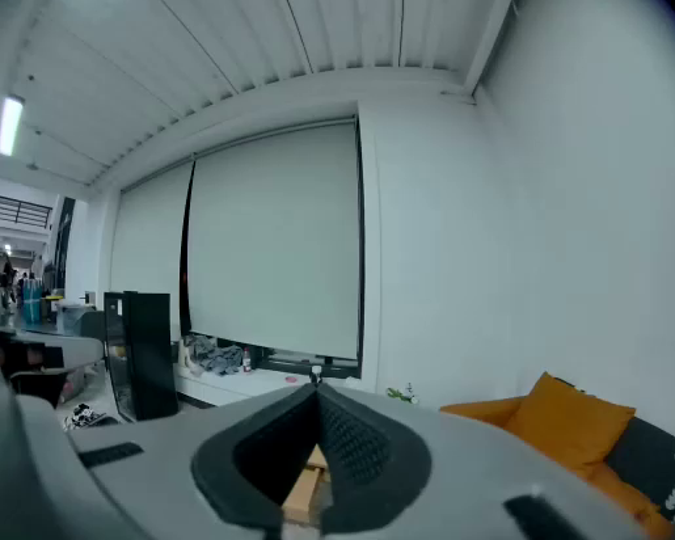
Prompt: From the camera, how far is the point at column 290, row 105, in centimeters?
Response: Approximately 137.4 cm.

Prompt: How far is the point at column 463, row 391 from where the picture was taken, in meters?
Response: Roughly 1.029 m from the viewpoint.

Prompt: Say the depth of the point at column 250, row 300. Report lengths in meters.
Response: 1.480 m or so.

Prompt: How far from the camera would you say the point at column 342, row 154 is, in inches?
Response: Maybe 58.2 in.

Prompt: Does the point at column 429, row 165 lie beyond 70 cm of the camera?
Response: Yes.

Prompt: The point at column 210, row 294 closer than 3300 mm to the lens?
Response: Yes.

